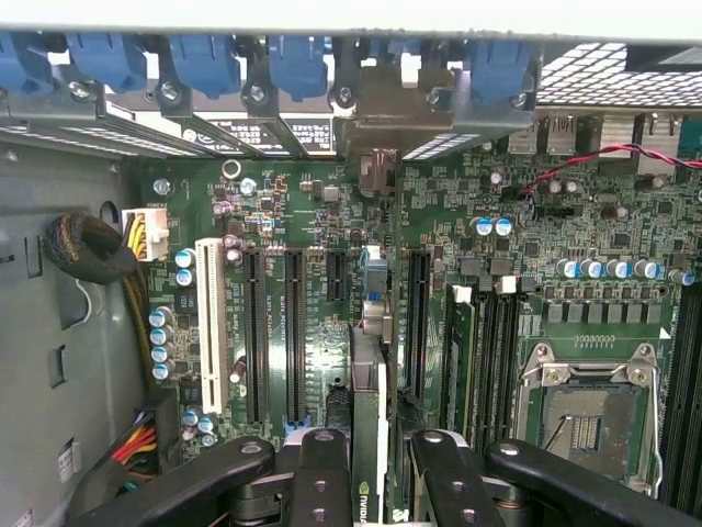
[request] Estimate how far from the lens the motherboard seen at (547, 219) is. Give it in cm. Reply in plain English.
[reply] The estimated depth of the motherboard seen at (547, 219) from the camera is 21.4cm.
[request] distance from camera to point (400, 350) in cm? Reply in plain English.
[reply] Point (400, 350) sits 22.1cm from the camera.
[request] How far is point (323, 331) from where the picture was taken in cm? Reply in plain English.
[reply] Looking through the camera, point (323, 331) is about 22.1cm away.
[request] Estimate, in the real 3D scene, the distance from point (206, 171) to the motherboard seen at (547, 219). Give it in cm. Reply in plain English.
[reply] Taking depth into account, point (206, 171) and the motherboard seen at (547, 219) are 16.9cm apart.
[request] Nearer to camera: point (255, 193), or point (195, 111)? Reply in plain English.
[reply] Depth-wise, of point (255, 193) and point (195, 111), the nearer is point (195, 111).
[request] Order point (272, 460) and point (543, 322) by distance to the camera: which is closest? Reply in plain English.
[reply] In the comparison between point (272, 460) and point (543, 322), the closer to the camera is point (272, 460).
